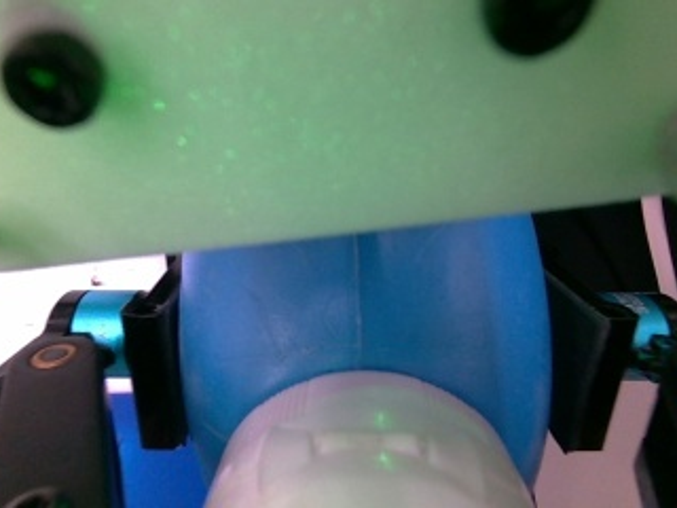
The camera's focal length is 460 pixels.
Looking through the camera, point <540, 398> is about 8 centimetres away.
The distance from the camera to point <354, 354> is 7 centimetres.
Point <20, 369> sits 6 centimetres from the camera.
